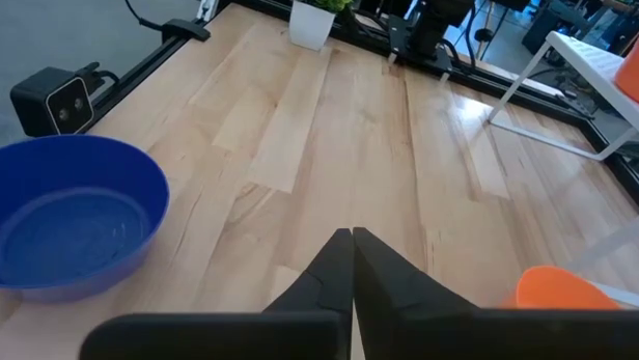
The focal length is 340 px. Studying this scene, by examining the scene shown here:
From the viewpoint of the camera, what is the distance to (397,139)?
0.445m

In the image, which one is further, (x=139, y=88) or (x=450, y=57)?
(x=450, y=57)

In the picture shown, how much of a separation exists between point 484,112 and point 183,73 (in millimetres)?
488

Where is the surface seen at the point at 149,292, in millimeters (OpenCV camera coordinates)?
(-115, 76, 226)

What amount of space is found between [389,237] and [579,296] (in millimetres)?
171

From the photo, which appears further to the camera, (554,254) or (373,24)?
(373,24)

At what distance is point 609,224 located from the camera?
45.4cm

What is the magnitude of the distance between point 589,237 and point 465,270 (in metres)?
0.225

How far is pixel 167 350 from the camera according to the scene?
0.117ft

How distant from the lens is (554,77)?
2.495 m

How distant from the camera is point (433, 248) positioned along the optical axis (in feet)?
1.076

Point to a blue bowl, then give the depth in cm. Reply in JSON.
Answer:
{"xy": [68, 216], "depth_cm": 24.6}

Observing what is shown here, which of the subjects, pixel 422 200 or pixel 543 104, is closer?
pixel 422 200

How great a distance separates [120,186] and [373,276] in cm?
25.0

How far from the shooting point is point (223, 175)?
31.6 centimetres

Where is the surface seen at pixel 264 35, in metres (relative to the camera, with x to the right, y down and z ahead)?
(-0.089, -0.232, 0.546)

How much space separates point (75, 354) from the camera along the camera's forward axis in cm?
19.1

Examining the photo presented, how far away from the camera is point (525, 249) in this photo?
0.367m
